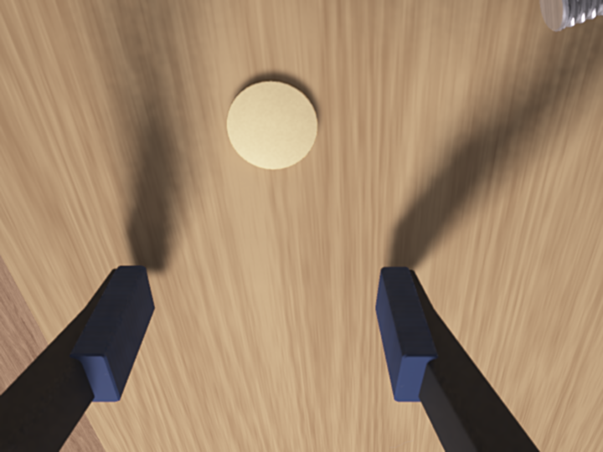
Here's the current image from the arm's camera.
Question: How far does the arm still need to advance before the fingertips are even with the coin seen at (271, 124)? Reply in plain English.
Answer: 8 millimetres.

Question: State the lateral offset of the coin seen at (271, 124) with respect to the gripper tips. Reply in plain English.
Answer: Approximately 4 millimetres to the right.

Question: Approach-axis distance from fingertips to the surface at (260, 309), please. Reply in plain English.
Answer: 8 millimetres or so.

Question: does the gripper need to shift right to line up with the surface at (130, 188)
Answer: no

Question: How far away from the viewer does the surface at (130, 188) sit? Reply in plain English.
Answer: It's roughly 135 millimetres from the lens.

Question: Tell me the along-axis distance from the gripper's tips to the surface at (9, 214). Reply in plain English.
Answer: 9 millimetres ahead.

